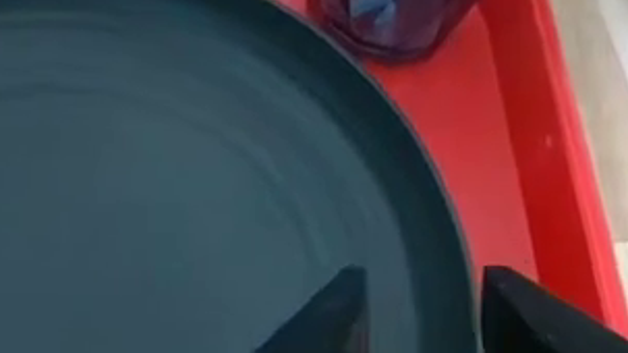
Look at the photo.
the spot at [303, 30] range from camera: 22.6 centimetres
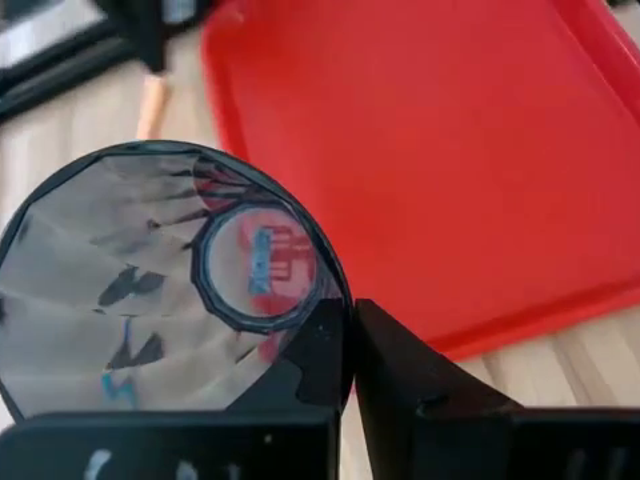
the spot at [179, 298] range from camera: 13.7 centimetres
